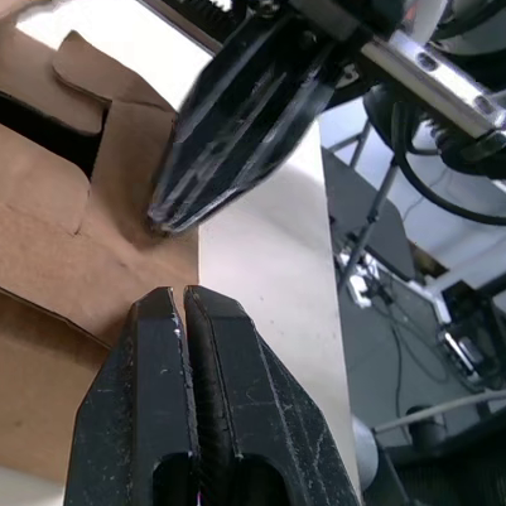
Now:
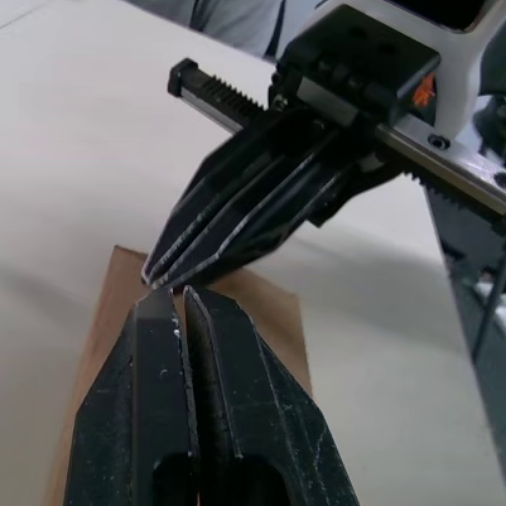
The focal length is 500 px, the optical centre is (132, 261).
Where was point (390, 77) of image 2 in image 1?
moved
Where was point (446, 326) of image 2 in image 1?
[317, 237]
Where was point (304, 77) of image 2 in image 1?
moved
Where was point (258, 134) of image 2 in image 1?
moved
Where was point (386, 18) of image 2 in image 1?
out of view
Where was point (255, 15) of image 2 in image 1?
out of view
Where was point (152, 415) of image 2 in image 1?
on the gripper
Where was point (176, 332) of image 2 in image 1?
on the gripper
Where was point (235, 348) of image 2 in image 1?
on the gripper
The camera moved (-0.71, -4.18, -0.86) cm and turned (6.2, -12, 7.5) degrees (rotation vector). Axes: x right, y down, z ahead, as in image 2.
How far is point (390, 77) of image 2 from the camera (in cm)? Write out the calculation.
Match in image 1: it moved, so can't triangulate
Depth: about 13.0 cm
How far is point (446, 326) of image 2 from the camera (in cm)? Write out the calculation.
Match in image 1: (317, 237)
Lens distortion: small
Without the rotation = (317, 237) rotated by (-6.2, 12, -7.5) degrees = (446, 258)
Disparity in y = 258 - 326 = -68 px
Pixels from centre = 258 - 261 = -3 px
Depth = (focal length * move down - pixels from centre * move ahead) / disparity = (500 * (-4.18) - (-3) * (-0.86)) / (-68) = (-2090 - 2.58) / (-68) = -2092.58 / (-68) = 30.8 cm
